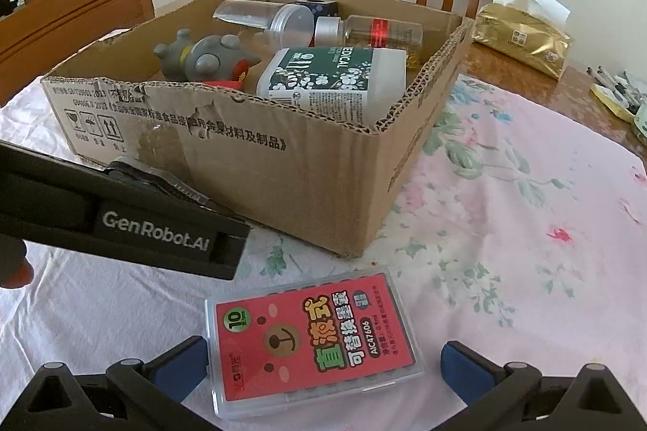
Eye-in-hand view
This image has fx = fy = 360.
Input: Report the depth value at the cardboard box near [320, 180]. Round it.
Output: About 6 inches.
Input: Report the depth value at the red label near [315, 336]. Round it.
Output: About 6 inches.
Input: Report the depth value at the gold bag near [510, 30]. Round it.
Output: About 14 inches.
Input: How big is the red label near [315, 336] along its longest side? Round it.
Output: About 3 inches.
